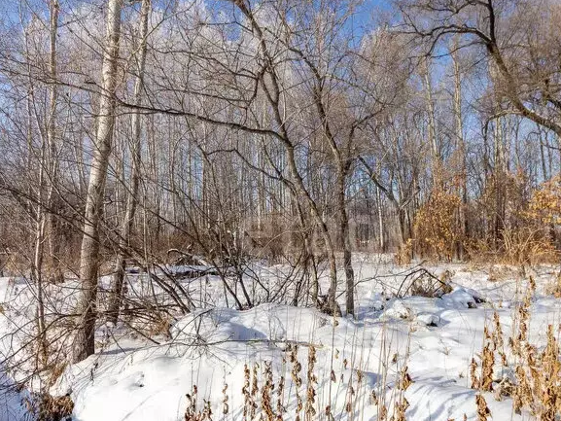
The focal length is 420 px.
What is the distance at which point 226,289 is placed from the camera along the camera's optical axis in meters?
4.79

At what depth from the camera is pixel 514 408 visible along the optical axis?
6.46ft

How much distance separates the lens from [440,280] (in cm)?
559

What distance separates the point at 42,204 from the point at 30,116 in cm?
131

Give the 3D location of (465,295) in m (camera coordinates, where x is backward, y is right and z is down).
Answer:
(-5.56, 2.59, 1.19)

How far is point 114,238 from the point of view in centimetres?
476

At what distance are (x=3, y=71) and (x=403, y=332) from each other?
434 cm

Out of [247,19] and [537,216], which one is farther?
[537,216]

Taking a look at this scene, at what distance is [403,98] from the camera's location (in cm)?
662

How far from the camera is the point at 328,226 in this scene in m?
5.22

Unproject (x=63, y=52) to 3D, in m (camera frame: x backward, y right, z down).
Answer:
(-4.33, -2.04, -1.50)

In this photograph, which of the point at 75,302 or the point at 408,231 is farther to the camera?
the point at 408,231

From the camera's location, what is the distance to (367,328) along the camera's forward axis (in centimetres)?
429

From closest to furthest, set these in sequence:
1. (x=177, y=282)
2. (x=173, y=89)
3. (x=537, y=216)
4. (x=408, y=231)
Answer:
(x=173, y=89), (x=177, y=282), (x=537, y=216), (x=408, y=231)

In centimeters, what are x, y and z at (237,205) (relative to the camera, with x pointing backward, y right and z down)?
(-564, -54, -5)

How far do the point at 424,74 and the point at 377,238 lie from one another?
20.6 ft

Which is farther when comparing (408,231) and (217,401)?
(408,231)

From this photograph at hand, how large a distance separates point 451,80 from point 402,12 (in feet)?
33.8

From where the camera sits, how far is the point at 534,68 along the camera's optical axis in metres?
6.06

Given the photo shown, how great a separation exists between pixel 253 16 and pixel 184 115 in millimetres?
1239

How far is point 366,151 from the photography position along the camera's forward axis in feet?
20.0

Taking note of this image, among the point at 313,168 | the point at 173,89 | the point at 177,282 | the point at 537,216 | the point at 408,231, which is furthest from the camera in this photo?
the point at 408,231

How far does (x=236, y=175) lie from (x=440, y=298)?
11.5 feet
